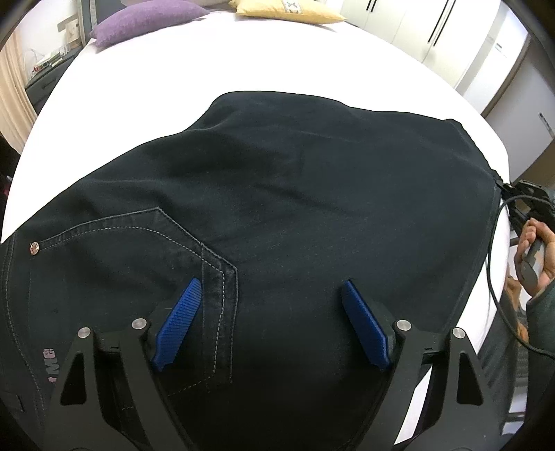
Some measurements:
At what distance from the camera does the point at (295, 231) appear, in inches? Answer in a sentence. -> From the viewpoint of this photo, the point at (295, 231) is 5.0 in away.
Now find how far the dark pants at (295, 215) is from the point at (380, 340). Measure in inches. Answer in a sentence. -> The estimated distance from the dark pants at (295, 215) to the point at (380, 340) is 3.4 in.
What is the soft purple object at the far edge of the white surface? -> A cushion
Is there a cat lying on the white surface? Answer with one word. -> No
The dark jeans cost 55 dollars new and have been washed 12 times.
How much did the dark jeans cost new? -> 55 dollars
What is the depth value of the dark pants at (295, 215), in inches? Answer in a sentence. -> In this image, the depth of the dark pants at (295, 215) is roughly 5.2 in.
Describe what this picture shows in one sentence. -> A pair of dark jeans is spread out on a white bed with cushions at the far side, while black gripper fingers with blue pads reach in from the bottom and a person's hand holds a dark device at the right.
